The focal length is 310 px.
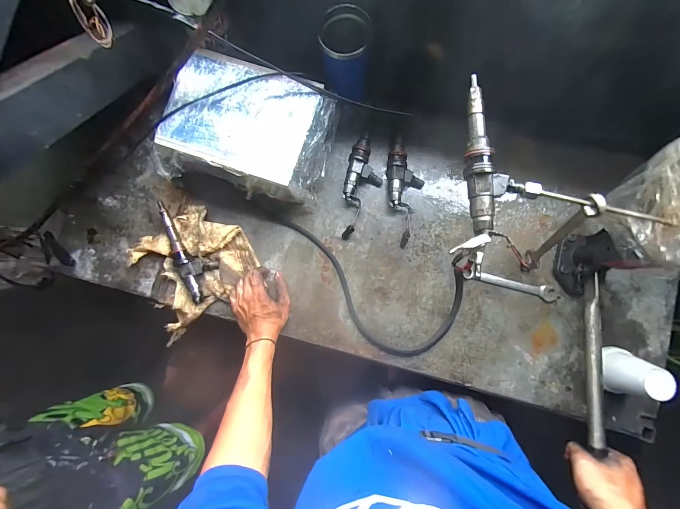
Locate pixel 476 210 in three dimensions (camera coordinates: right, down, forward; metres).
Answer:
(0.167, -0.054, 0.376)

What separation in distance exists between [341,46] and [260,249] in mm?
384

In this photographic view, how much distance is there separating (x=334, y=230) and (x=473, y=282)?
288 mm

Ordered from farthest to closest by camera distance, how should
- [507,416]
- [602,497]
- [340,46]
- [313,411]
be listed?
[507,416], [313,411], [340,46], [602,497]

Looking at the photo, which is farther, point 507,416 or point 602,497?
point 507,416

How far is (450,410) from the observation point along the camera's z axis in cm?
51.9

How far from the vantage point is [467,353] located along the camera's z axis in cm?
58.1

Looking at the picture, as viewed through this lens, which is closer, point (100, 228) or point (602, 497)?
point (602, 497)

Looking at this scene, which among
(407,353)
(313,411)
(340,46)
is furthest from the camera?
(313,411)

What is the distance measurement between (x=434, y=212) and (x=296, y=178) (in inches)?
10.81

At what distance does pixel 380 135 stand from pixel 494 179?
0.304 metres

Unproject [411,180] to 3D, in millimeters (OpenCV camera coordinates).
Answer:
(142, -146, 611)

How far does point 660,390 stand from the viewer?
0.465m

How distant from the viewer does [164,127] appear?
1.746 ft

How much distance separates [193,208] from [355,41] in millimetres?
427

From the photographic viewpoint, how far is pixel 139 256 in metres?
0.622

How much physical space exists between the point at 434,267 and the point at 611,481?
1.231 ft

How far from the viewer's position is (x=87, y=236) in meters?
0.644

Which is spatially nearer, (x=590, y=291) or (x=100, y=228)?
(x=590, y=291)

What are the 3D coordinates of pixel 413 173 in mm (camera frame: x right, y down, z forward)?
(145, -160, 608)

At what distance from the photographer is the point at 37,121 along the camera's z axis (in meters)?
0.414

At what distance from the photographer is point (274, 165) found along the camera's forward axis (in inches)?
20.71

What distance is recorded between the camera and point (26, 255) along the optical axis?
805mm
